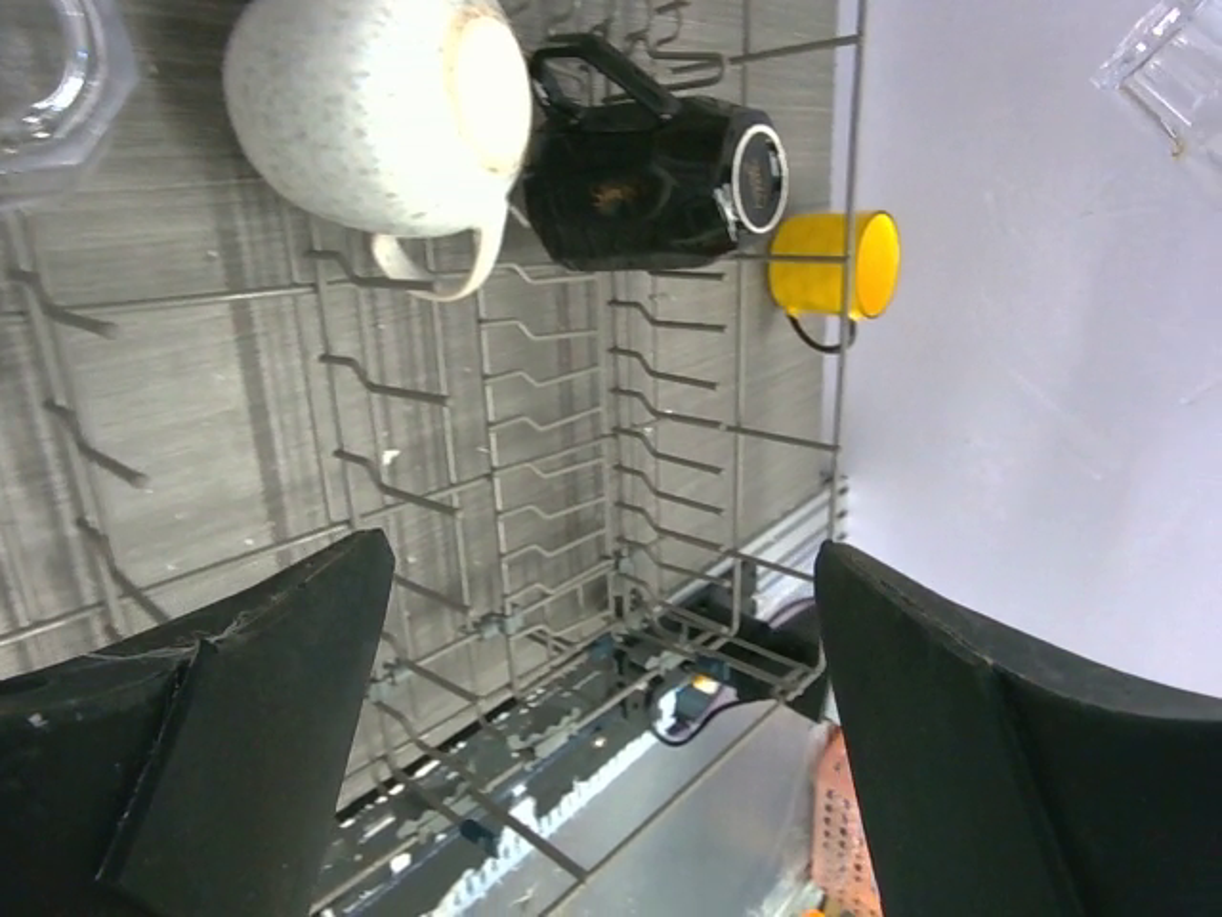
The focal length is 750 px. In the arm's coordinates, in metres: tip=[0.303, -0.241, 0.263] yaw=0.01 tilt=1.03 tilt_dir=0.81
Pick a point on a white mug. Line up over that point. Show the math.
White mug: pixel (379, 113)
Spot straight below the gripper: (146, 411)
Error right in the image: about 0.035 m
Error up in the image: about 0.103 m
Image right, in the arm's axes = (cos(yaw), sin(yaw)) = (cos(0.01), sin(0.01)) = (1.000, 0.010)
Image up, in the arm's axes = (-sin(yaw), cos(yaw)) = (-0.010, 1.000)
Move = error right * image right + error up * image up = 0.035 * (1.000, 0.010) + 0.103 * (-0.010, 1.000) = (0.034, 0.103) m
Target = tip + move = (0.303, -0.241) + (0.034, 0.103) = (0.337, -0.138) m
Length of the move = sqrt(0.034^2 + 0.103^2) = 0.108 m
Lined up before the move (within 0.02 m)? 0.108 >= 0.02, so no
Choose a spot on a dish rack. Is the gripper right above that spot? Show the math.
Dish rack: pixel (575, 449)
Spot straight below the gripper: (146, 411)
Error right in the image: about 0.248 m
Error up in the image: about -0.052 m
Image right, in the arm's axes = (cos(yaw), sin(yaw)) = (cos(0.01), sin(0.01)) = (1.000, 0.010)
Image up, in the arm's axes = (-sin(yaw), cos(yaw)) = (-0.010, 1.000)
Move = error right * image right + error up * image up = 0.248 * (1.000, 0.010) + (-0.052) * (-0.010, 1.000) = (0.249, -0.050) m
Target = tip + move = (0.303, -0.241) + (0.249, -0.050) = (0.552, -0.291) m
Length of the move = sqrt(0.249^2 + (-0.050)^2) = 0.254 m
Lined up (within 0.02 m)? 0.254 >= 0.02, so no
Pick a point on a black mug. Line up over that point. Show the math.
Black mug: pixel (655, 180)
Spot straight below the gripper: (146, 411)
Error right in the image: about 0.174 m
Error up in the image: about 0.098 m
Image right, in the arm's axes = (cos(yaw), sin(yaw)) = (cos(0.01), sin(0.01)) = (1.000, 0.010)
Image up, in the arm's axes = (-sin(yaw), cos(yaw)) = (-0.010, 1.000)
Move = error right * image right + error up * image up = 0.174 * (1.000, 0.010) + 0.098 * (-0.010, 1.000) = (0.173, 0.100) m
Target = tip + move = (0.303, -0.241) + (0.173, 0.100) = (0.476, -0.141) m
Length of the move = sqrt(0.173^2 + 0.100^2) = 0.200 m
Lined up before the move (within 0.02 m)? 0.200 >= 0.02, so no
